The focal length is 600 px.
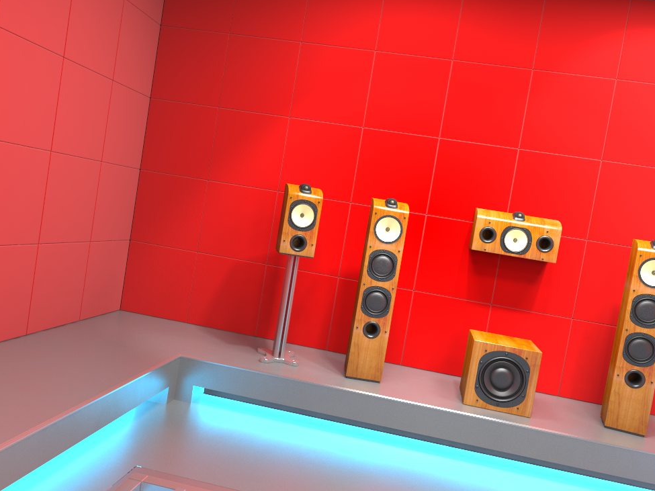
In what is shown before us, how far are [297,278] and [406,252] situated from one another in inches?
29.2

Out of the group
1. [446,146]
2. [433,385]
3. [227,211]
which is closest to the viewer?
[433,385]

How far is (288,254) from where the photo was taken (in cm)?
343

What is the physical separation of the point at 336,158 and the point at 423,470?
78.9 inches

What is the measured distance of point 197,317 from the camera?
13.5 feet

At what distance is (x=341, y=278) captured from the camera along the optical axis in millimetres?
3952

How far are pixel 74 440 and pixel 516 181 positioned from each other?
2.85 m

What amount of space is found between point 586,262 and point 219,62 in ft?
8.95

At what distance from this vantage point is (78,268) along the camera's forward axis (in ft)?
11.9

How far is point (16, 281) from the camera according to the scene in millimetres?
3082

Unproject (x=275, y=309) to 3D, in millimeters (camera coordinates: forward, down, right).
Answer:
(4032, 432, -350)

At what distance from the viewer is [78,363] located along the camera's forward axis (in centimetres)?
291

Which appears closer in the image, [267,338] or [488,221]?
[488,221]

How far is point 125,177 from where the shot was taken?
3983mm

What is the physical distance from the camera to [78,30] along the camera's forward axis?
10.6 ft

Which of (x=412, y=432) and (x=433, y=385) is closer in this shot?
(x=412, y=432)

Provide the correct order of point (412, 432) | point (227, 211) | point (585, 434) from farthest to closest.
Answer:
1. point (227, 211)
2. point (412, 432)
3. point (585, 434)

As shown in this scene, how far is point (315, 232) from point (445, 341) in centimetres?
116

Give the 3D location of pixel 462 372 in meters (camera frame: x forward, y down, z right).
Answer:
(3.55, 0.76, 0.81)

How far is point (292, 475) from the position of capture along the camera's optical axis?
103 inches

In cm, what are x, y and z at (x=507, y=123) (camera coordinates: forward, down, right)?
(375, -77, 114)

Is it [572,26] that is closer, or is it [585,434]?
[585,434]

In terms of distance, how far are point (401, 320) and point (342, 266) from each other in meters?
0.52
